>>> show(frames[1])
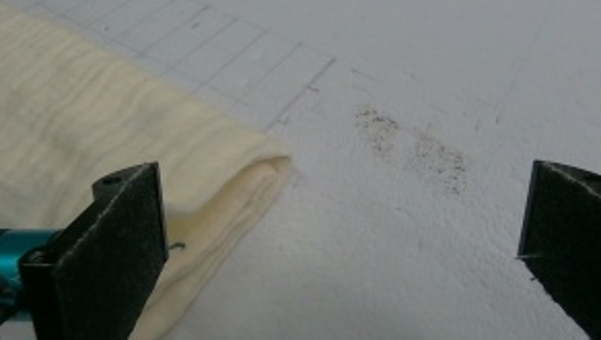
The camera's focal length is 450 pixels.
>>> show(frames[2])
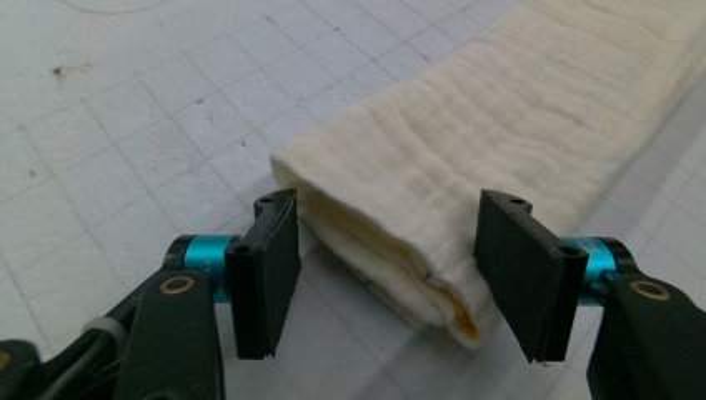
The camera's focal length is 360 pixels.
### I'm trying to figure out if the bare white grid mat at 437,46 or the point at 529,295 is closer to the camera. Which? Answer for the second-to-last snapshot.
point at 529,295

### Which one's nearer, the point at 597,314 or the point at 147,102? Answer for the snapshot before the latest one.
point at 597,314

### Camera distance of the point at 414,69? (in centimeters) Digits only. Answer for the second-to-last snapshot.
20.5

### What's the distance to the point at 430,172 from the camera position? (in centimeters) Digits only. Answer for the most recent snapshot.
10.3

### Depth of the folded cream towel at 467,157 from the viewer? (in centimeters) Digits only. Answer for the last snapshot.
11.1

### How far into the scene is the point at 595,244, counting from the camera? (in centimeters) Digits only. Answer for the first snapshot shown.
7.8

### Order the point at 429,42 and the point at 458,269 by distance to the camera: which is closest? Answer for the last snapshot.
point at 458,269

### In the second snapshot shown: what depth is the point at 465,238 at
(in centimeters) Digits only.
9.4

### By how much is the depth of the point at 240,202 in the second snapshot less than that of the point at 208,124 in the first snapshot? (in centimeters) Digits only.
3.5

